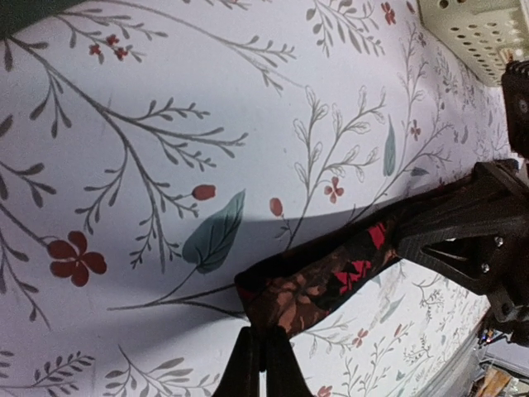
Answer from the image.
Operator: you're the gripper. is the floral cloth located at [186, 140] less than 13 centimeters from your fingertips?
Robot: Yep
